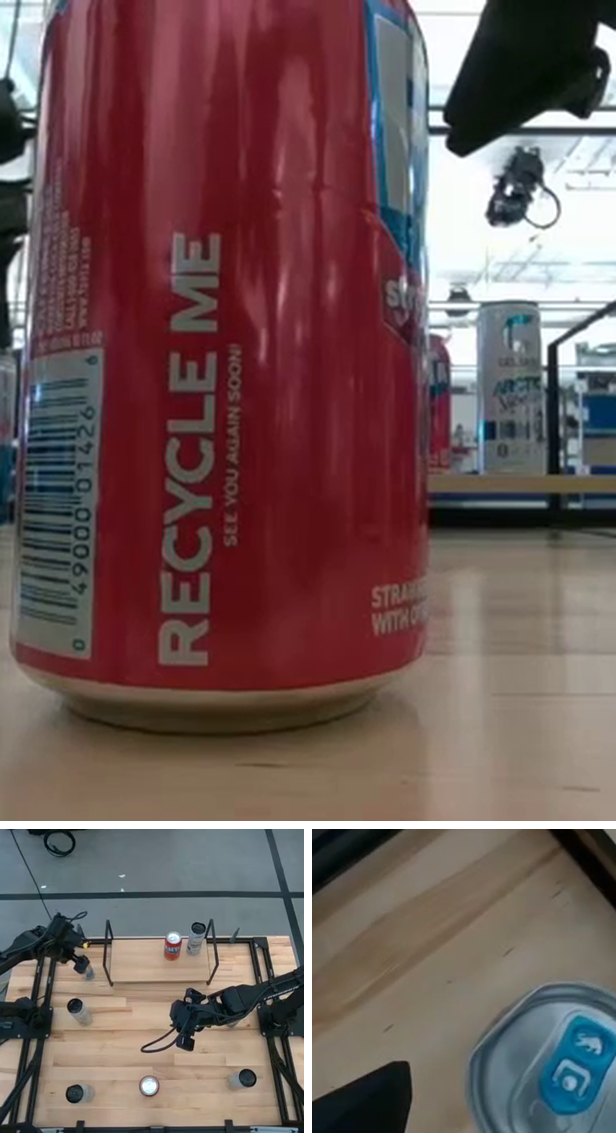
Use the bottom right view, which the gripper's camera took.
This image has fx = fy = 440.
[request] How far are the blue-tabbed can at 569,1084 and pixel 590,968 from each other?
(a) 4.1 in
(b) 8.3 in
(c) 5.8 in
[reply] (c) 5.8 in
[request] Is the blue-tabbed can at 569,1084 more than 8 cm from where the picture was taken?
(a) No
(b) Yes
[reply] (b) Yes
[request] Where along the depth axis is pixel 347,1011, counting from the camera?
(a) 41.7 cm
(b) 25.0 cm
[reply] (b) 25.0 cm
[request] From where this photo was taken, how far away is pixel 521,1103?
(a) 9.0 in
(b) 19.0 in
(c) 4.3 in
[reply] (c) 4.3 in
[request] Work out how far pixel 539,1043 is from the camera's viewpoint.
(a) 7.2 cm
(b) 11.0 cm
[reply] (b) 11.0 cm
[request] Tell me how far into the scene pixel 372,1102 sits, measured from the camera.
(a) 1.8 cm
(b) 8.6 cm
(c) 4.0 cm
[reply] (b) 8.6 cm
